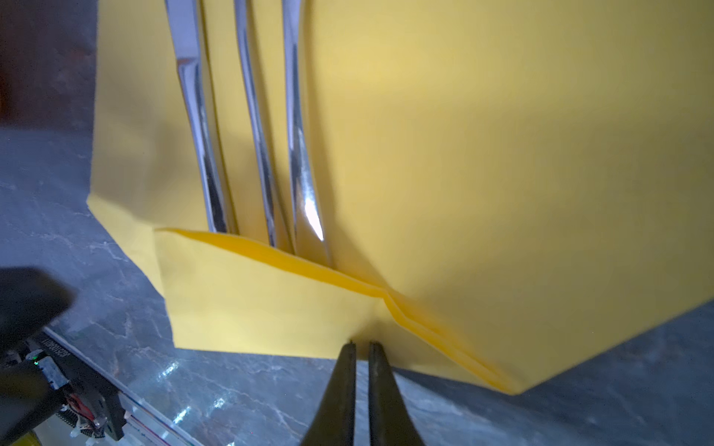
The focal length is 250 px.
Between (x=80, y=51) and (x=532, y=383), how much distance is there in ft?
0.72

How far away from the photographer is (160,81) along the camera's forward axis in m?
0.10

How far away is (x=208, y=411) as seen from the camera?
17.2 cm

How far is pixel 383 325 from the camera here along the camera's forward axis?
8.5 cm

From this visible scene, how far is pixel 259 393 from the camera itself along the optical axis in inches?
5.50

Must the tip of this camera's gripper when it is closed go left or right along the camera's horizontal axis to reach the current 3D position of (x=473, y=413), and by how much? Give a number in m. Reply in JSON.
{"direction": "right", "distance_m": 0.041}

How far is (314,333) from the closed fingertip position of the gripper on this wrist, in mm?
18

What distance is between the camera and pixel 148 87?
104mm

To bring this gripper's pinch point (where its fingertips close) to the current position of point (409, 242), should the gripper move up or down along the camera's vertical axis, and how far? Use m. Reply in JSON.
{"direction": "up", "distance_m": 0.042}

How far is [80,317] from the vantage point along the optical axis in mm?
216

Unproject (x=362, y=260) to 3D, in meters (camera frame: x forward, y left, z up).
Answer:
(0.087, -0.001, -0.015)

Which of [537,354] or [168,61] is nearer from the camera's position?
[537,354]

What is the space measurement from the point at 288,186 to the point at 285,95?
1.09 inches

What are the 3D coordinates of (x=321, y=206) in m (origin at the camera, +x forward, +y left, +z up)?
(0.087, 0.013, 0.003)

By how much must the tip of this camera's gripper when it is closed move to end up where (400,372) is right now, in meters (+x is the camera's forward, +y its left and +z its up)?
(0.001, -0.016, -0.006)

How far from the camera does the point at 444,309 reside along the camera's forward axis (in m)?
0.08

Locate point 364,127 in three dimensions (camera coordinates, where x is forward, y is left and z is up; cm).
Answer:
(7.3, -0.1, 2.4)

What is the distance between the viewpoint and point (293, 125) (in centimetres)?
7.9

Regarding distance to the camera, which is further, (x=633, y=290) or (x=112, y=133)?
(x=112, y=133)

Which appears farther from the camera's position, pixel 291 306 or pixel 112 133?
pixel 112 133

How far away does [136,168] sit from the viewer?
12.3cm

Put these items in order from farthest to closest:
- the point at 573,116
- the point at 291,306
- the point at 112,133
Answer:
the point at 112,133
the point at 291,306
the point at 573,116

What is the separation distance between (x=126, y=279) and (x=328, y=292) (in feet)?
0.53

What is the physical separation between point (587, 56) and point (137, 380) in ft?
1.06

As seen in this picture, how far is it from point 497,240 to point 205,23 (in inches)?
4.40

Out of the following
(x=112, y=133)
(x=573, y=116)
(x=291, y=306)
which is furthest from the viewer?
(x=112, y=133)

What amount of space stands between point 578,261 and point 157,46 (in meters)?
0.15
